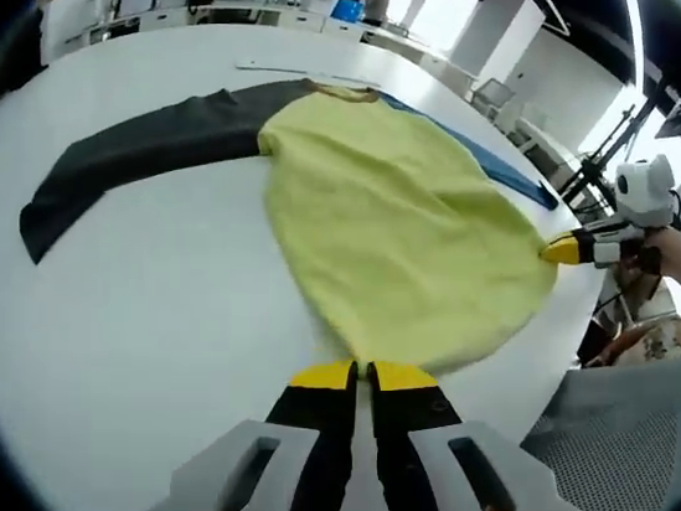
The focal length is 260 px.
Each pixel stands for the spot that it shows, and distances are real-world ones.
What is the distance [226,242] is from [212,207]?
33 mm

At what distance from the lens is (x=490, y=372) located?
0.157 metres

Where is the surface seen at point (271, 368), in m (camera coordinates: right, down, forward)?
(-0.037, 0.059, 0.124)

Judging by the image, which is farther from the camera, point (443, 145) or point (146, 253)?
point (443, 145)

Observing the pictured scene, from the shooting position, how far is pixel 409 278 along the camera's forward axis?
178 millimetres

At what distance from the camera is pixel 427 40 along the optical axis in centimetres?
362.6

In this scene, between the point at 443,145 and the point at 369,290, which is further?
the point at 443,145

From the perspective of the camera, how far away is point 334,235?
0.184 meters

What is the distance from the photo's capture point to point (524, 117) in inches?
71.36

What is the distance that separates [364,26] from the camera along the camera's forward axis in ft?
6.034

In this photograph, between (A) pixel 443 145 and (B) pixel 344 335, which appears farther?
(A) pixel 443 145

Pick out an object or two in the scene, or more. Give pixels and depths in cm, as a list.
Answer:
- thin strip (307, 75): 38.7 cm
- white table (138, 314): 11.3 cm

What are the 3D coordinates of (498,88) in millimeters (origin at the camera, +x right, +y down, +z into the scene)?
(1933, -2097, 2359)

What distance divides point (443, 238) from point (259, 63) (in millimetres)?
437

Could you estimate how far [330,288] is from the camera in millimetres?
161

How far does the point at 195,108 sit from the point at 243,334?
256 mm

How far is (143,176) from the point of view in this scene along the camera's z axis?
16.4cm
